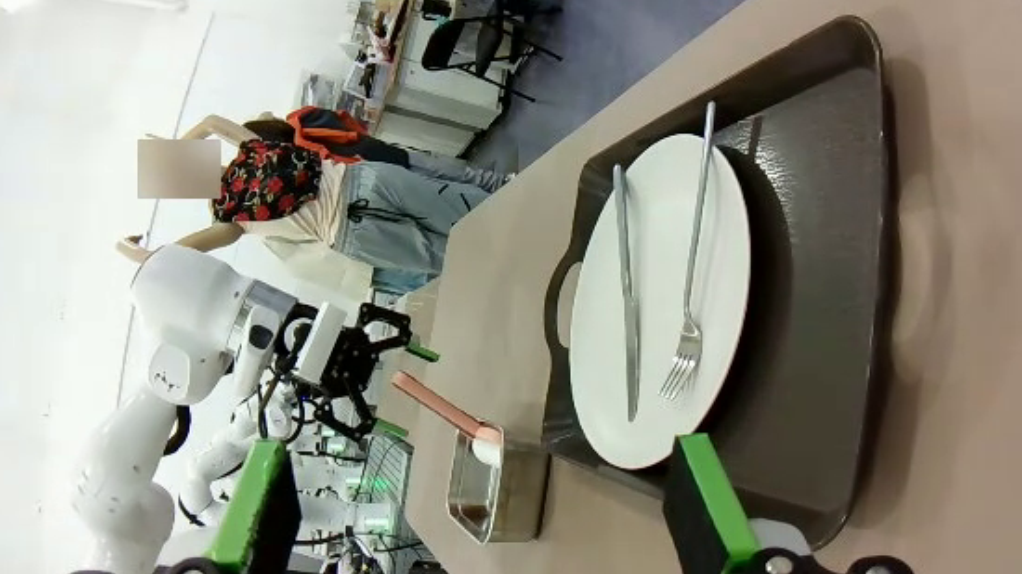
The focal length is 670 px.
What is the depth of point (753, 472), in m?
0.374
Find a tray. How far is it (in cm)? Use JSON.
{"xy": [805, 140], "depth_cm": 38.6}
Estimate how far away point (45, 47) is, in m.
3.604
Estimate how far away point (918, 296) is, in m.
0.287
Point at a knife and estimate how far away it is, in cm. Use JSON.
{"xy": [619, 182], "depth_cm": 57.6}
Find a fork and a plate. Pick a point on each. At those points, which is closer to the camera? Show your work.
Fork: pixel (686, 359), depth ≈ 45.2 cm
Plate: pixel (662, 179), depth ≈ 52.4 cm
Depths: 45.2 < 52.4
Closer: fork
